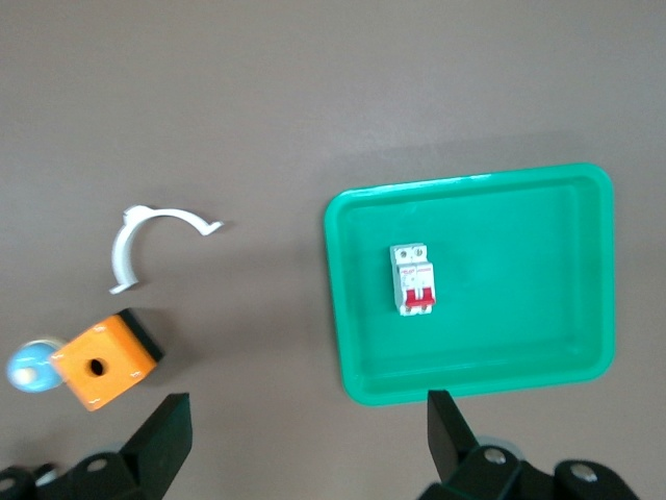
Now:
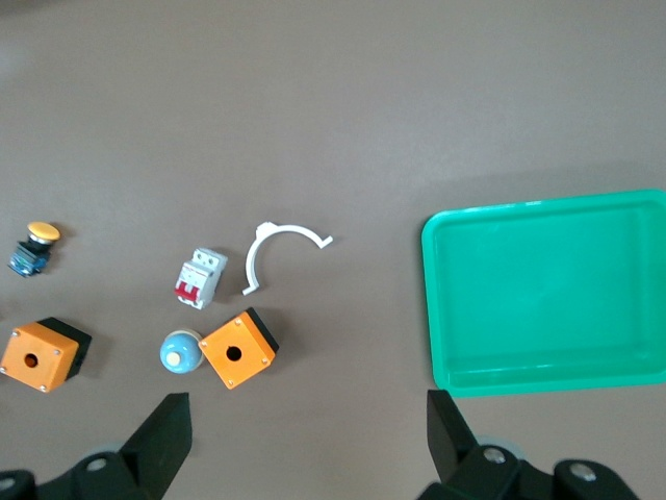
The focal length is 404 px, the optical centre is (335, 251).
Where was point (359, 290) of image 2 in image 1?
[256, 284]
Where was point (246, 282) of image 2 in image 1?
[114, 279]
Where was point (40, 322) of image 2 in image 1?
out of view
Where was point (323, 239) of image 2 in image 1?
[209, 224]
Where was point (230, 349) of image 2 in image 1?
[91, 362]
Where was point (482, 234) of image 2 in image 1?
[397, 217]
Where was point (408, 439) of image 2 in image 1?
[320, 452]
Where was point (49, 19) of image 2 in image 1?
out of view
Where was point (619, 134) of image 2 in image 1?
[550, 99]
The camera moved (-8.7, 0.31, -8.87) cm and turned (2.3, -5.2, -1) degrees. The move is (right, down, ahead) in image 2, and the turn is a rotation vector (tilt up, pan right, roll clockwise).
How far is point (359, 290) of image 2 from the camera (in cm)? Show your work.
Match in image 1: (256, 284)
Lens distortion: small
Without the rotation = (256, 284) rotated by (-2.3, 5.2, 1) degrees = (293, 299)
Disparity in x = 293 - 359 = -66 px
Pixels from centre = 293 - 335 = -42 px
Depth = (focal length × move right - pixels from centre × move ahead) / disparity = (404 × (-8.7) - (-42) × (-8.87)) / (-66) = (-3514.8 - 372.54) / (-66) = -3887.34 / (-66) = 58.9 cm
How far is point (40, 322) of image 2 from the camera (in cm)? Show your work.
Match in image 1: out of view, so can't triangulate
Depth ≈ 60.8 cm
